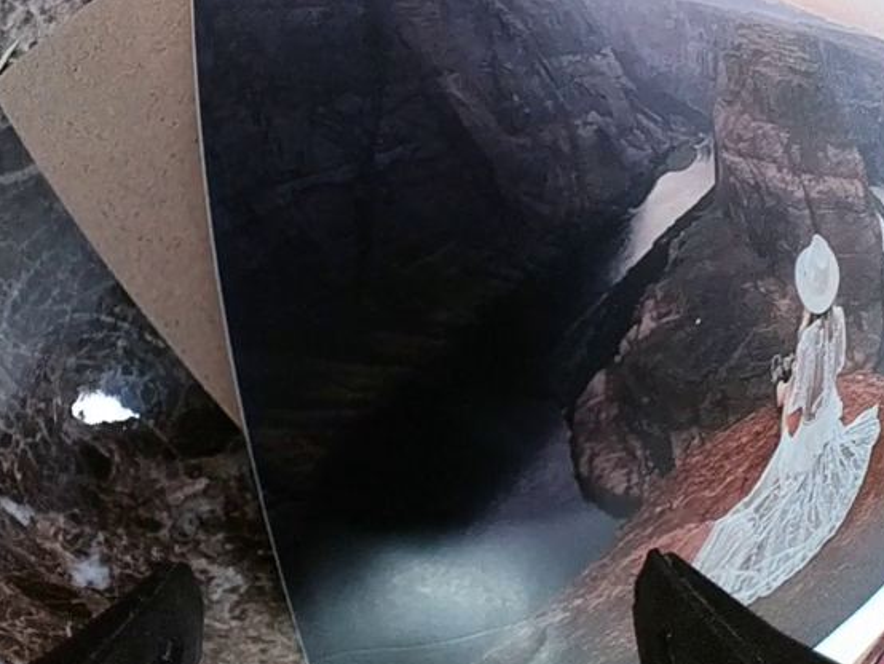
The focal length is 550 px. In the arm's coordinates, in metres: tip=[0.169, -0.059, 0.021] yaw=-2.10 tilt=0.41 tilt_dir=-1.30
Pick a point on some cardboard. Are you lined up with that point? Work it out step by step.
Cardboard: pixel (99, 101)
Going straight down, the gripper lands at: (409, 576)
Error right in the picture ~ -0.051 m
Error up in the picture ~ 0.091 m
Picture right, in the arm's axes = (cos(yaw), sin(yaw)) = (cos(-2.10), sin(-2.10)) = (-0.505, -0.863)
Picture up, in the arm's axes = (-sin(yaw), cos(yaw)) = (0.863, -0.505)
Move = error right * picture right + error up * picture up = -0.051 * (-0.505, -0.863) + 0.091 * (0.863, -0.505) = (0.104, -0.002) m
Goal = tip + move = (0.169, -0.059) + (0.104, -0.002) = (0.273, -0.061) m
Length of the move = sqrt(0.104**2 + (-0.002)**2) = 0.104 m
Lined up (within 0.02 m)? 0.104 >= 0.02, so no
